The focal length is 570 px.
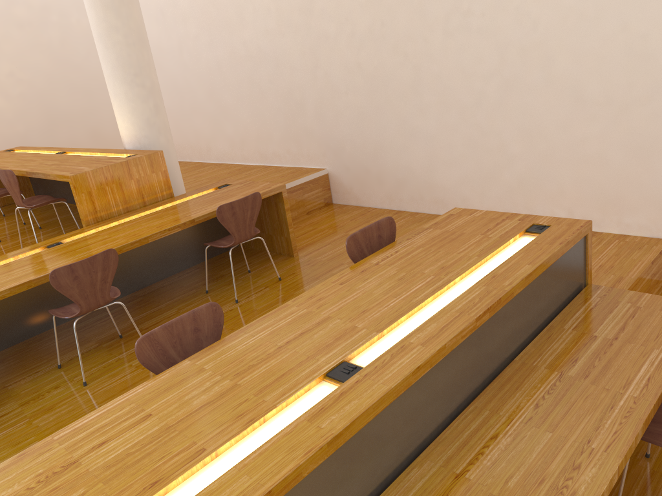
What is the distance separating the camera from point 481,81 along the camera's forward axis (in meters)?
4.41

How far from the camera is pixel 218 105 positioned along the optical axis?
22.2 feet

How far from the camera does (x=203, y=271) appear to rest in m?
4.66

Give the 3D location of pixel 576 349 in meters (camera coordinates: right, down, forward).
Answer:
(0.99, 0.41, 2.31)

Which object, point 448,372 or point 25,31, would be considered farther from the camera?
point 25,31

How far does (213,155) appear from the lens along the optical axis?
23.7 ft

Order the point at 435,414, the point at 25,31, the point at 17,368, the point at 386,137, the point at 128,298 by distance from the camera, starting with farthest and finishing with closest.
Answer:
the point at 25,31 > the point at 386,137 > the point at 128,298 > the point at 17,368 > the point at 435,414

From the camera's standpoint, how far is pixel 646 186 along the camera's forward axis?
3.87m

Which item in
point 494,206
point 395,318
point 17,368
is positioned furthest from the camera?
point 494,206

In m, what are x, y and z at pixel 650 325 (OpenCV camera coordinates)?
(1.33, 0.32, 2.40)

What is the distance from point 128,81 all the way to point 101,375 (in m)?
2.59

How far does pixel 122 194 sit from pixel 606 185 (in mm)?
3539

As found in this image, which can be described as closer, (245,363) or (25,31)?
(245,363)

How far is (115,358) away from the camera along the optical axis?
11.4 feet

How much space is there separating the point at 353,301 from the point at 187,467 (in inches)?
38.9

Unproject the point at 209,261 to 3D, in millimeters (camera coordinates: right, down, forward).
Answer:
(-1034, 118, 4867)

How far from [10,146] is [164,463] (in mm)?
6768

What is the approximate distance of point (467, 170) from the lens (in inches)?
188

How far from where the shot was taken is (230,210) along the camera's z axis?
151 inches

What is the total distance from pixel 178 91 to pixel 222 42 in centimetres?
119

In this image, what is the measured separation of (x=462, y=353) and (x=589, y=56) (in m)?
2.75

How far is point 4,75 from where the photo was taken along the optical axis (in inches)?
272

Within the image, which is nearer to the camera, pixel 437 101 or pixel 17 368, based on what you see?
pixel 17 368
